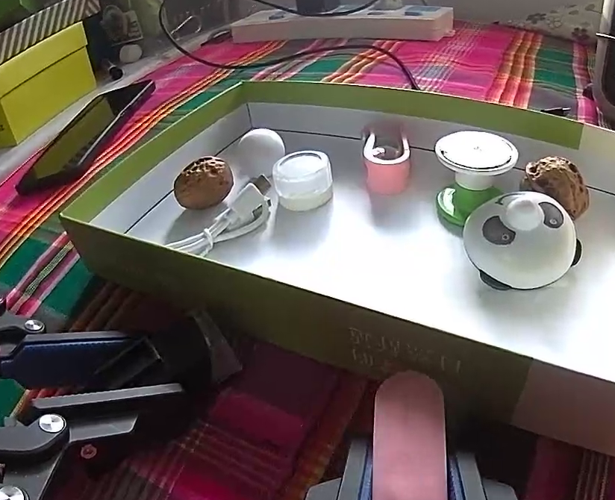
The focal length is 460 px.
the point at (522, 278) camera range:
0.152 m
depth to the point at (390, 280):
0.171 m
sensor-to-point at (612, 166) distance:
0.184 m
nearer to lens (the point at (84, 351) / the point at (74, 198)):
the point at (84, 351)
